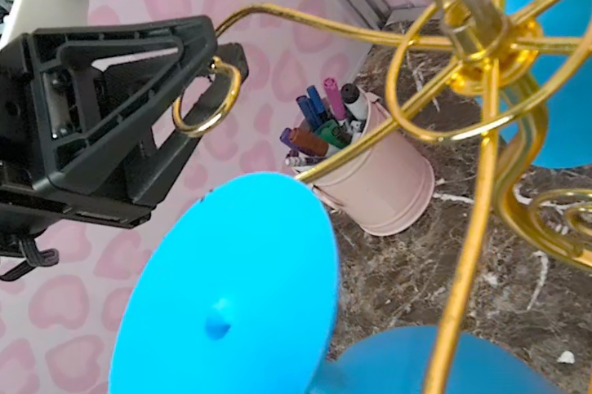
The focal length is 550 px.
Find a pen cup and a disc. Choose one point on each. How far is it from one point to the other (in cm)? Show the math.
Pen cup: pixel (382, 188), depth: about 51.2 cm
Disc: pixel (229, 320), depth: about 13.6 cm
Offset in the image plane: about 15.4 cm
Depth offset = 51.2 - 13.6 = 37.6 cm
Total distance = sqrt(offset in the image plane^2 + depth offset^2) = sqrt(15.4^2 + 37.6^2) = 40.6 cm
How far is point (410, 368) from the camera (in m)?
0.17
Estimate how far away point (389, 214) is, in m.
0.53
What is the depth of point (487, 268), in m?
0.46
